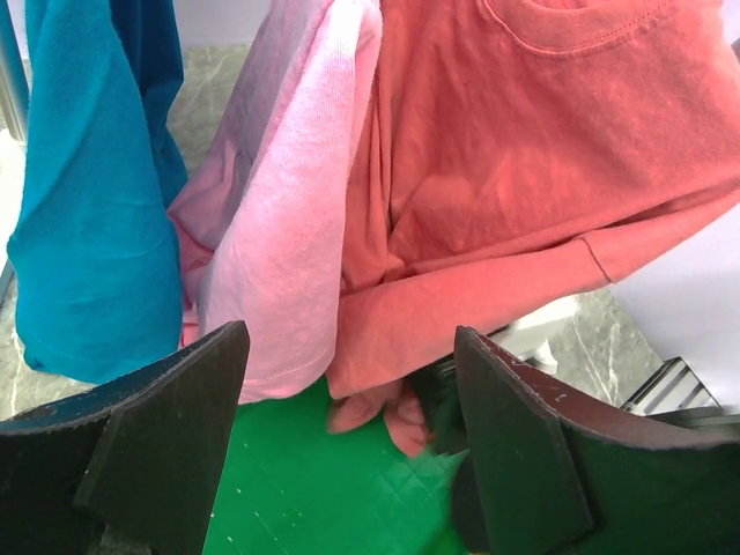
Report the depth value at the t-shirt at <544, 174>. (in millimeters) 269 millimeters from the camera.
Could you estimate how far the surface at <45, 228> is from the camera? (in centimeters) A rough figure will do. The surface at <45, 228> sits about 16 centimeters away.
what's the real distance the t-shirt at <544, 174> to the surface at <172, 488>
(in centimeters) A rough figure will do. About 25 centimeters.
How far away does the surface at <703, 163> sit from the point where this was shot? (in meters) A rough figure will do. 0.21 meters.
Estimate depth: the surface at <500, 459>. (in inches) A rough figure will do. Maybe 4 inches.
